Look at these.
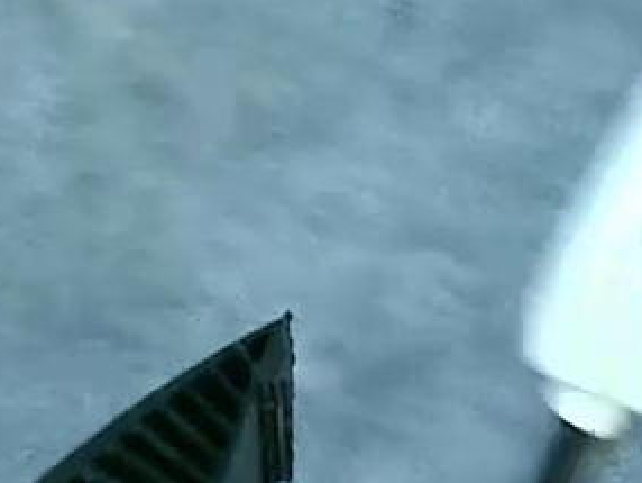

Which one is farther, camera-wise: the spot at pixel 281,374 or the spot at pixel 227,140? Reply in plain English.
Of the two, the spot at pixel 281,374 and the spot at pixel 227,140, the farther is the spot at pixel 227,140.

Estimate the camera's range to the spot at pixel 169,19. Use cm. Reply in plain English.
The z-distance from the camera to the spot at pixel 169,19 is 15.8 cm.

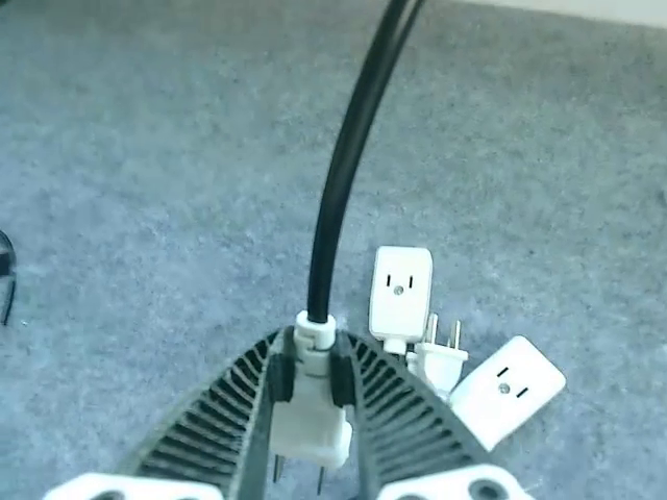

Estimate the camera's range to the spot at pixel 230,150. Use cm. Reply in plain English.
The camera depth at the spot at pixel 230,150 is 34.7 cm.

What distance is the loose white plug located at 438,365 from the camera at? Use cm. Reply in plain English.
Measured from the camera, the loose white plug located at 438,365 is 21.8 cm away.

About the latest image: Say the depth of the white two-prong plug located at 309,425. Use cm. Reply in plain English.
The white two-prong plug located at 309,425 sits 12.5 cm from the camera.

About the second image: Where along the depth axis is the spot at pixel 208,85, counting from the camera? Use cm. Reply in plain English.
The spot at pixel 208,85 appears at a camera distance of 39.1 cm.

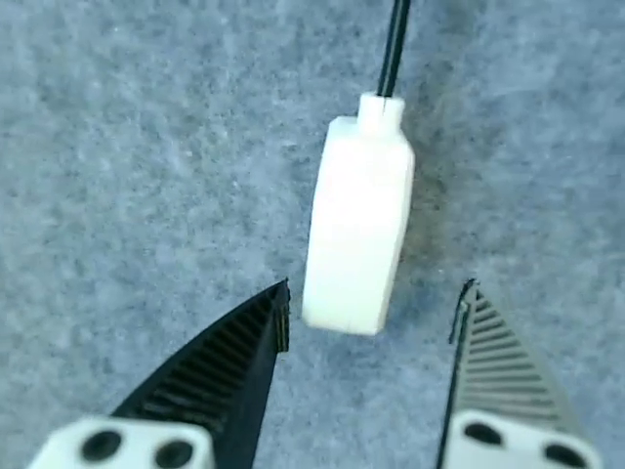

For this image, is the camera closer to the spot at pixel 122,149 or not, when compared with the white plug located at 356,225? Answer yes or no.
no

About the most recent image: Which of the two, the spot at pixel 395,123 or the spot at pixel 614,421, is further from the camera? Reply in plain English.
Seen from the camera, of the spot at pixel 395,123 and the spot at pixel 614,421 the further one is the spot at pixel 614,421.

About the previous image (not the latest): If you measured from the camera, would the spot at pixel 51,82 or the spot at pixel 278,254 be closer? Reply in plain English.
Looking at the spot at pixel 51,82 and the spot at pixel 278,254, the camera sits closer to the spot at pixel 278,254.

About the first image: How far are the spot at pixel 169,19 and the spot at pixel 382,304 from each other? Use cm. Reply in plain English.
The distance separating the spot at pixel 169,19 and the spot at pixel 382,304 is roughly 5.7 cm.

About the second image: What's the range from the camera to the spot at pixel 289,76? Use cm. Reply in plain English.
The spot at pixel 289,76 has a depth from the camera of 38.2 cm.

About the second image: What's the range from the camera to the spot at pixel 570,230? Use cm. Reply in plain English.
The spot at pixel 570,230 appears at a camera distance of 27.2 cm.

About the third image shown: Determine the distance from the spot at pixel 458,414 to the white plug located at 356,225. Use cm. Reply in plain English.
In the real scene, the spot at pixel 458,414 and the white plug located at 356,225 are separated by 4.4 cm, point to point.

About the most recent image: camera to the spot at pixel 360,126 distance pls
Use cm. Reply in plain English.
The z-distance from the camera to the spot at pixel 360,126 is 10.0 cm.

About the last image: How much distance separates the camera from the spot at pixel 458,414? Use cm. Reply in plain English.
The z-distance from the camera to the spot at pixel 458,414 is 7.8 cm.

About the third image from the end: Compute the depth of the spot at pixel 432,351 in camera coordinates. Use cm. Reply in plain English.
The distance between the lens and the spot at pixel 432,351 is 16.8 cm.

